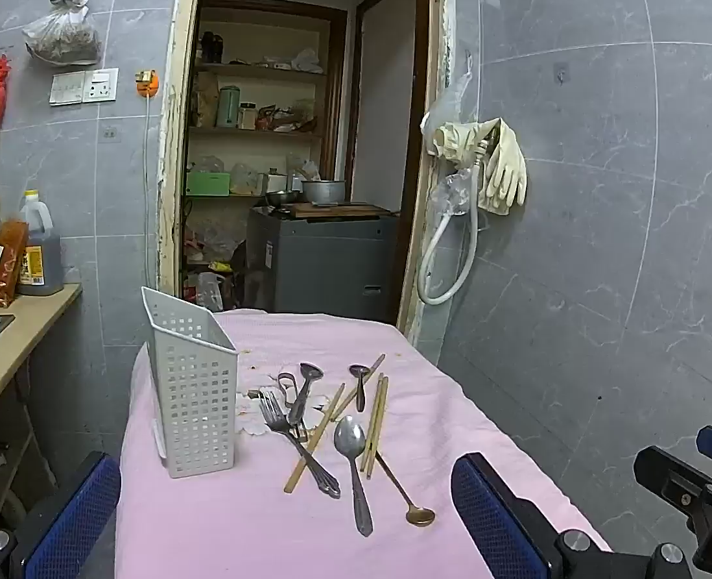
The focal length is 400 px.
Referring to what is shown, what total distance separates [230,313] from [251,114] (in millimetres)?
1679

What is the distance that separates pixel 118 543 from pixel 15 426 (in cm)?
80.9

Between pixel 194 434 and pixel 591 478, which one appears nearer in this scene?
pixel 194 434

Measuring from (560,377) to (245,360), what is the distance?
685 millimetres

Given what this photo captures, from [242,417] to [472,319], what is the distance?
2.722ft

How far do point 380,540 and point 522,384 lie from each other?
73.0 cm

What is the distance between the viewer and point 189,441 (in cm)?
32.9

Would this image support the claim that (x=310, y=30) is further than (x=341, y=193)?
Yes

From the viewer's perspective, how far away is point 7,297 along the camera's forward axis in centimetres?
62.6

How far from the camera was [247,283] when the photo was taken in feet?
5.797

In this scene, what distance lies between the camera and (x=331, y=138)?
2.136 m

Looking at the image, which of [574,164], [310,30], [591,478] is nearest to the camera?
[591,478]

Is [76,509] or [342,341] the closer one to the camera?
[76,509]

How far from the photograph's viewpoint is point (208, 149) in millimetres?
2057

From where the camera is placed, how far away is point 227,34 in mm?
1885

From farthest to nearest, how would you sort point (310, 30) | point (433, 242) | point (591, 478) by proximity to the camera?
point (310, 30) → point (433, 242) → point (591, 478)

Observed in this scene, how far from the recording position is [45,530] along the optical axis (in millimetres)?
50

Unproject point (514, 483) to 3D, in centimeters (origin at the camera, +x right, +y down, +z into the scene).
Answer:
(19.5, 21.5, 40.3)

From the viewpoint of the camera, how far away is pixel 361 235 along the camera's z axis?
149.2 cm

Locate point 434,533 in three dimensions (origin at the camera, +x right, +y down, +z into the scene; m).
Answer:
(0.083, 0.224, 0.322)

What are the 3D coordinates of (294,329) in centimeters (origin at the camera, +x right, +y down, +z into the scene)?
(-11.0, 7.2, 71.2)

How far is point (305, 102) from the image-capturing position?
218.8 cm

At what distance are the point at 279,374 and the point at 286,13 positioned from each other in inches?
85.24
